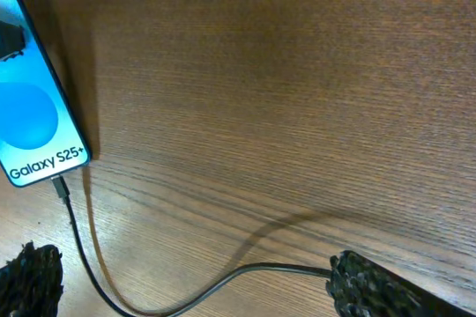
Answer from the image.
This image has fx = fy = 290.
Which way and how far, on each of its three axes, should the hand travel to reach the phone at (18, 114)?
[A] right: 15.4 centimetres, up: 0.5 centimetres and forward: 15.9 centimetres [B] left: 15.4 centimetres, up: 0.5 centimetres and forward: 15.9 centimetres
[B]
